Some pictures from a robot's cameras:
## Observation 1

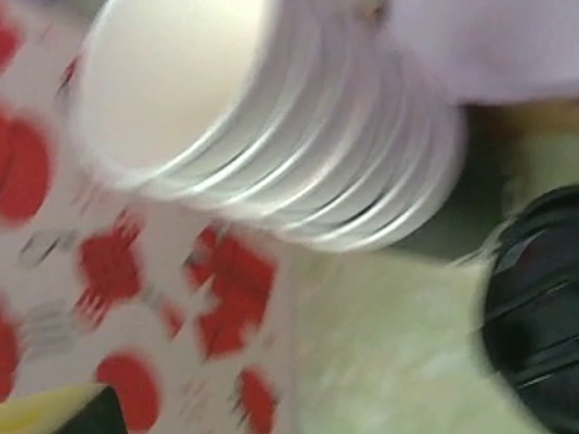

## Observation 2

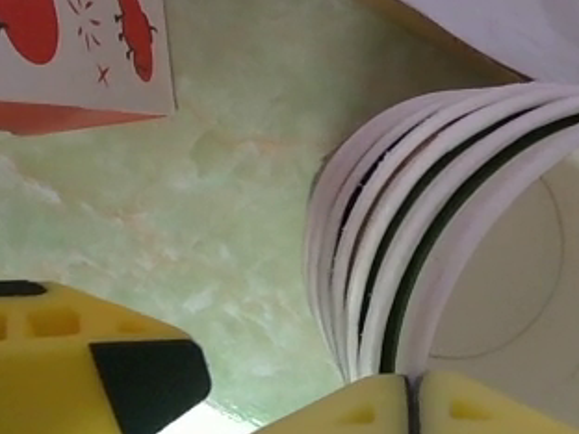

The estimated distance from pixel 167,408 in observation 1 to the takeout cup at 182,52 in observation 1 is 18.4 cm.
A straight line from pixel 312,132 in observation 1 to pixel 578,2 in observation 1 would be 19.2 cm long.
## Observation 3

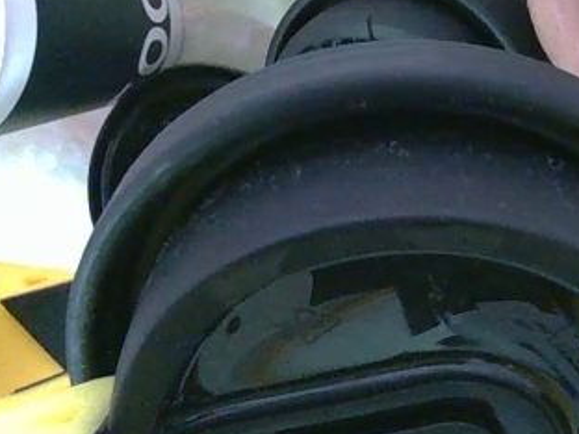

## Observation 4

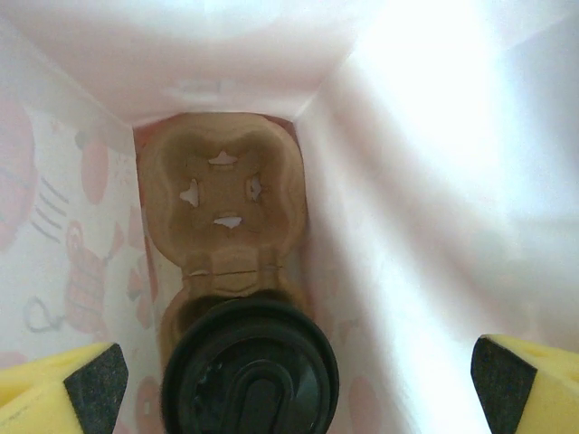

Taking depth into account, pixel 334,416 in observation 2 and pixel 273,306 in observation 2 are 24.5 cm apart.
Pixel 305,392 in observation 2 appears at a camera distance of 32.9 cm.
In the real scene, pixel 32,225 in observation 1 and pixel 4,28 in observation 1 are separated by 9.6 cm, point to point.
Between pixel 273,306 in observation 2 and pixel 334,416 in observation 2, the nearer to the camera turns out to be pixel 334,416 in observation 2.
